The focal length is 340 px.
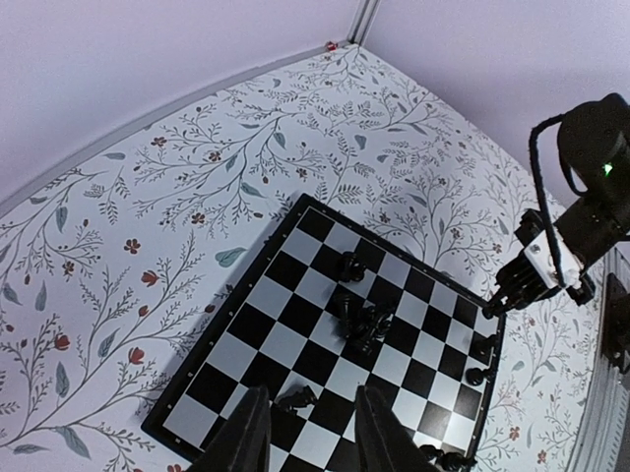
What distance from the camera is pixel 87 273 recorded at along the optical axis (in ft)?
0.883

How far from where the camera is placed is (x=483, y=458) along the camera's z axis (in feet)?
0.868

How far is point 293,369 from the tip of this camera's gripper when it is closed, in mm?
181

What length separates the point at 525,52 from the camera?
487 millimetres

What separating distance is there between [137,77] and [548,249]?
0.480 m

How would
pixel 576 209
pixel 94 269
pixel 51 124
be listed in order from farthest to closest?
pixel 51 124, pixel 94 269, pixel 576 209

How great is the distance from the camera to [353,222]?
0.361m

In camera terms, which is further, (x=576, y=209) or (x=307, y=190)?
(x=307, y=190)

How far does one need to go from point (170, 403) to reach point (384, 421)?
21.6 centimetres

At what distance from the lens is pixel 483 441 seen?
0.275 metres

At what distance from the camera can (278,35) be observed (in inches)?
20.34

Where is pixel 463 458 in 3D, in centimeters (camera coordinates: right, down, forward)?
(13.4, 20.3, 23.2)

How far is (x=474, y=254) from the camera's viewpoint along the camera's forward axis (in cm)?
40.8

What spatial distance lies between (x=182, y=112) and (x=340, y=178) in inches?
9.00

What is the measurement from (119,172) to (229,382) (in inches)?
10.18

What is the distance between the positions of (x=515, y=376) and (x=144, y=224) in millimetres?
451

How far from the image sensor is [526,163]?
0.604m

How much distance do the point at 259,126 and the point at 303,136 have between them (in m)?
0.061

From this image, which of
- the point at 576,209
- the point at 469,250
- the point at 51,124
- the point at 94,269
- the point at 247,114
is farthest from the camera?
the point at 247,114

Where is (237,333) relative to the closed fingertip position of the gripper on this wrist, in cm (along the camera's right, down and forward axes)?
(-6.3, 3.4, 17.3)

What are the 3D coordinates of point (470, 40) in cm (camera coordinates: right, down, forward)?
(31.4, -38.0, 54.6)

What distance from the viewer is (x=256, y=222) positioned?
34.9 centimetres

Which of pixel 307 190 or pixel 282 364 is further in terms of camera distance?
pixel 307 190

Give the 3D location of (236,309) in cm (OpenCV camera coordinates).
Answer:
(-6.5, 6.7, 27.8)

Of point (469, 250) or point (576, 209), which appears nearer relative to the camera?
point (576, 209)

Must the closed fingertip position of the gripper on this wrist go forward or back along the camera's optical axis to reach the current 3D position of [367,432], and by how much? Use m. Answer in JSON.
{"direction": "back", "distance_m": 0.018}

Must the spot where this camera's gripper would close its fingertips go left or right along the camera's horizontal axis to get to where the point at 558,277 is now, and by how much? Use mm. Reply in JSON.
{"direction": "right", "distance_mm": 174}
